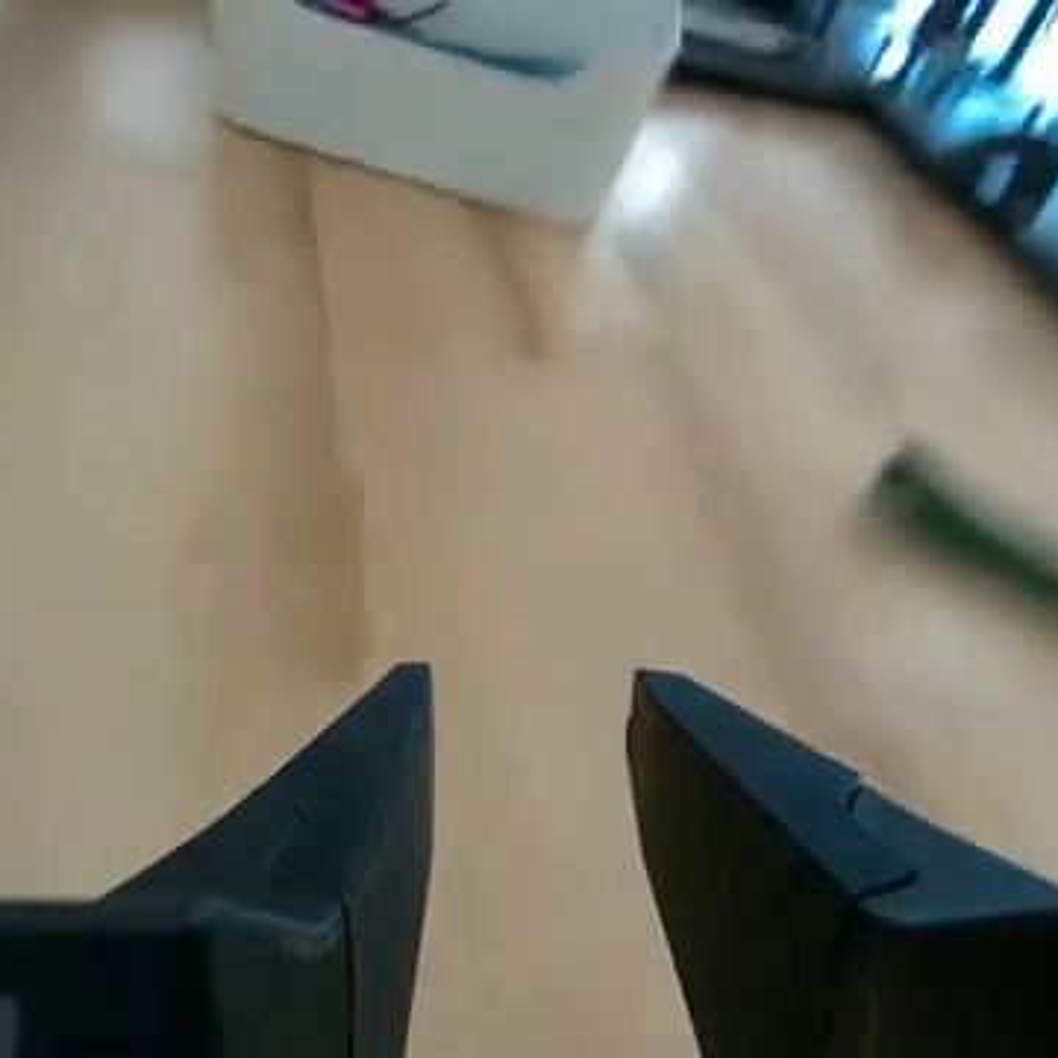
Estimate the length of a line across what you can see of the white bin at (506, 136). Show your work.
Physical size ≈ 17.8 cm
Opposite edges: (221, 110), (645, 110)
Size in the image = 645 − 221 = 424 px
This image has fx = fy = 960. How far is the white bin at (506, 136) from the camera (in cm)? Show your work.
Depth = focal length × physical size ÷ size in the image = 960 × 17.8 ÷ 424 = 40.3 cm
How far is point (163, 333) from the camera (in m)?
0.299
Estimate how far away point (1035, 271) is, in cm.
51.2
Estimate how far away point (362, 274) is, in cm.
35.2
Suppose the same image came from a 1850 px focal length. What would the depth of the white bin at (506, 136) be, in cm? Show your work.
Depth = focal length × physical size ÷ size in the image = 1850 × 17.8 ÷ 424 = 77.7 cm
